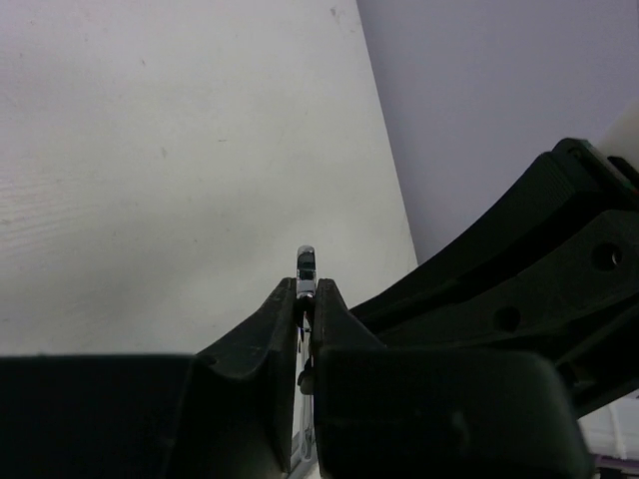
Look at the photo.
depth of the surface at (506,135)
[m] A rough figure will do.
0.62 meters
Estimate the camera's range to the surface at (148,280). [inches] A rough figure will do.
10 inches
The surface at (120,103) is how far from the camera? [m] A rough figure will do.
0.26 meters
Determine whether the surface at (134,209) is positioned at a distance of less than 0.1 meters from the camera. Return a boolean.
False
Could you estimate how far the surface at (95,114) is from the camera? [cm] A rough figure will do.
24 centimeters
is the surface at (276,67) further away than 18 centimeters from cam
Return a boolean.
True
